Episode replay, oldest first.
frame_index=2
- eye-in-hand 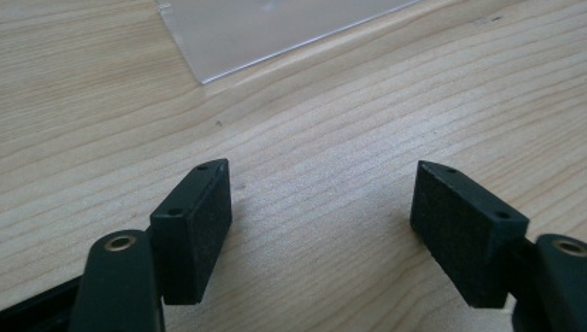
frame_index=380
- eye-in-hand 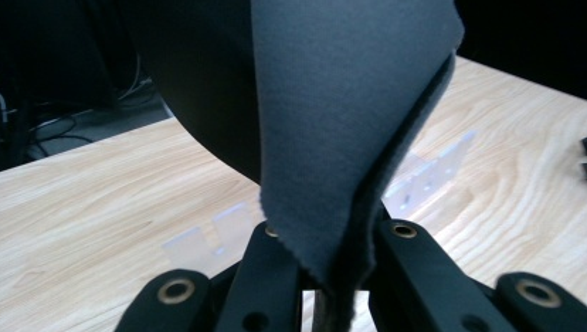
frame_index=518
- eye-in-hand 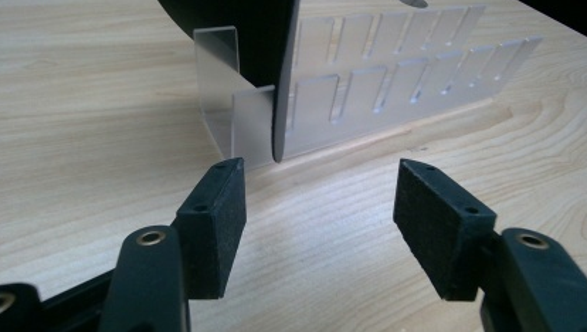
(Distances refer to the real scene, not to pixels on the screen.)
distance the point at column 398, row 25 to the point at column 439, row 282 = 28.2 cm
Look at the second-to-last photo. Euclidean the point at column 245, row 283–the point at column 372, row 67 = 5.0 cm
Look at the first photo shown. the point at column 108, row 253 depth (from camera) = 6.4 cm
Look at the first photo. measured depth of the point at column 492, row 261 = 7.8 cm
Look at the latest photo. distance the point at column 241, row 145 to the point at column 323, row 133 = 7.8 cm
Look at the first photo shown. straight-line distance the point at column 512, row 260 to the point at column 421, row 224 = 4.5 cm
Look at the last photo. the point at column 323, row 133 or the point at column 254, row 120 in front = the point at column 254, row 120
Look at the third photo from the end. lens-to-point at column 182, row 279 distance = 7.5 cm
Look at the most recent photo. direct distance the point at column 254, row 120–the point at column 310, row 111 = 4.9 cm
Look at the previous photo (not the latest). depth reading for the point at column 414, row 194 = 34.6 cm
